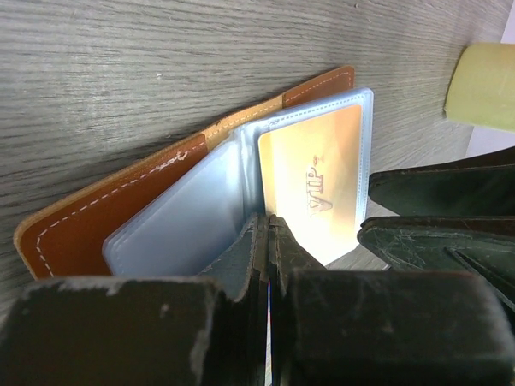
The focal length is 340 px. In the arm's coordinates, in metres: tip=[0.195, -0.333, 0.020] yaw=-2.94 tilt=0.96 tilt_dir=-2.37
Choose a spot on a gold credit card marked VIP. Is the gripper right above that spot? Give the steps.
Gold credit card marked VIP: pixel (318, 181)
Going straight down, the gripper lands at: (252, 217)
Error right in the image: about 0.025 m
Error up in the image: about 0.015 m
Image right, in the arm's axes = (cos(yaw), sin(yaw)) = (cos(-2.94), sin(-2.94)) = (-0.980, -0.200)
Image up, in the arm's axes = (-sin(yaw), cos(yaw)) = (0.200, -0.980)
Move = error right * image right + error up * image up = 0.025 * (-0.980, -0.200) + 0.015 * (0.200, -0.980) = (-0.022, -0.020) m
Target = tip + move = (0.195, -0.333) + (-0.022, -0.020) = (0.173, -0.353) m
Distance to move = sqrt((-0.022)^2 + (-0.020)^2) = 0.030 m
Lined up (within 0.02 m)? 0.030 >= 0.02, so no
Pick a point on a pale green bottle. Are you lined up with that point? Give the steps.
Pale green bottle: pixel (500, 87)
Going straight down, the gripper lands at: (252, 217)
Error right in the image: about 0.288 m
Error up in the image: about 0.032 m
Image right, in the arm's axes = (cos(yaw), sin(yaw)) = (cos(-2.94), sin(-2.94)) = (-0.980, -0.200)
Image up, in the arm's axes = (-sin(yaw), cos(yaw)) = (0.200, -0.980)
Move = error right * image right + error up * image up = 0.288 * (-0.980, -0.200) + 0.032 * (0.200, -0.980) = (-0.276, -0.089) m
Target = tip + move = (0.195, -0.333) + (-0.276, -0.089) = (-0.081, -0.422) m
Distance to move = sqrt((-0.276)^2 + (-0.089)^2) = 0.290 m
Lined up (within 0.02 m)? 0.290 >= 0.02, so no
